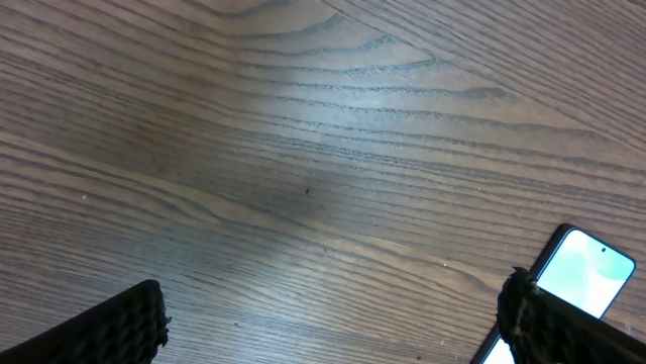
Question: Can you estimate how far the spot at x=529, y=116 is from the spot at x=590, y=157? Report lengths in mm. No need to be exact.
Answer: In the real scene, the spot at x=590, y=157 and the spot at x=529, y=116 are separated by 62 mm, point to point.

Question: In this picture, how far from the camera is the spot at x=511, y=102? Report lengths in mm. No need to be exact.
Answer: Along the camera's viewing axis, the spot at x=511, y=102 is 214 mm out.

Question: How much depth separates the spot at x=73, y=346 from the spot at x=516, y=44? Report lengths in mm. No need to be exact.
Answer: The camera's distance to the spot at x=516, y=44 is greater than its distance to the spot at x=73, y=346 by 144 mm.

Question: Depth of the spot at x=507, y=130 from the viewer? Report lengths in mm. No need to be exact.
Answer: In camera coordinates, the spot at x=507, y=130 has a depth of 218 mm.

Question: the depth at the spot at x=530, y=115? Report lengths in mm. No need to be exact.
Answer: Along the camera's viewing axis, the spot at x=530, y=115 is 219 mm out.

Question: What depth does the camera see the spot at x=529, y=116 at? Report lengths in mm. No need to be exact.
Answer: The depth of the spot at x=529, y=116 is 219 mm.

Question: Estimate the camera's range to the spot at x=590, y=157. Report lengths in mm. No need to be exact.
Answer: The distance between the camera and the spot at x=590, y=157 comes out to 234 mm.

